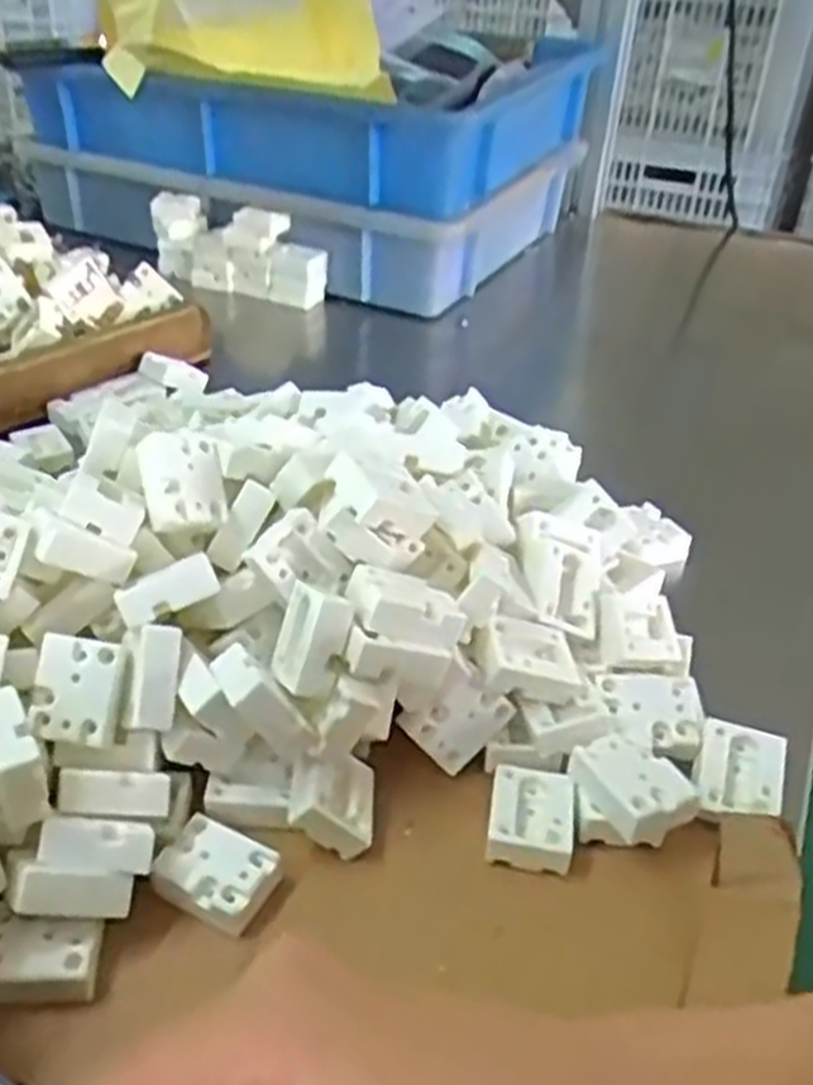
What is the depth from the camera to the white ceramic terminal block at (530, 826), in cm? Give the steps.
Edge pixels: (530, 769), (530, 871)
Actual span across the view ≈ 3.6 cm
Span in pixels = 871 - 769 = 102 px
Focal length ≈ 1000 px
Depth = focal length × actual span / span in pixels = 1000 × 3.6 / 102 = 35.3 cm
